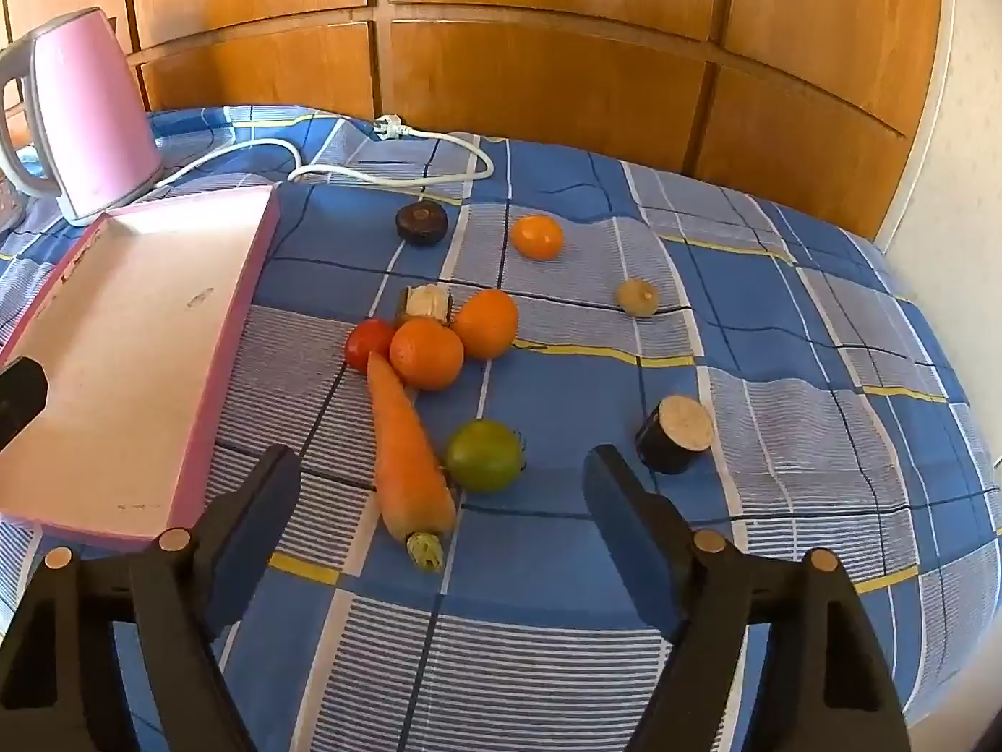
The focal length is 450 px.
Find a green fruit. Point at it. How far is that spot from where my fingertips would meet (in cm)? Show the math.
Where the fingertips would meet: pixel (444, 448), depth ≈ 12.9 cm
Green fruit: pixel (484, 455), depth ≈ 17.9 cm
Ahead = object depth - fingertip depth = 17.9 - 12.9 = 5.0 cm
Right of the fingertips ≈ 1.7 cm
Down from the fingertips ≈ 1.7 cm
Distance = √(ahead² + right² + down²) = √(5.0² + 1.7² + 1.7²) = 5.5 cm
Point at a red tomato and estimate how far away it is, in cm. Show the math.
Position in the image: (368, 344)
Opposite edges: (360, 371), (375, 318)
Size in the image = √((375 - 360)² + (371 - 318)²) = 55 px
Actual size ≈ 3.0 cm
Depth = focal length × actual size / size in the image = 450 × 3.0 / 55 = 24.5 cm
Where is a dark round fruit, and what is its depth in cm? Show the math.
Position in the image: (422, 221)
Opposite edges: (396, 229), (448, 218)
Size in the image = √((448 - 396)² + (229 - 218)²) = 53 px
Actual size ≈ 4.0 cm
Depth = focal length × actual size / size in the image = 450 × 4.0 / 53 = 34.0 cm
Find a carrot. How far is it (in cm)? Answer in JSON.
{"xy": [410, 451], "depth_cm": 18.1}
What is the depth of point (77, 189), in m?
0.342
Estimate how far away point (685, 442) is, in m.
0.180
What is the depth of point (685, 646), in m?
0.046
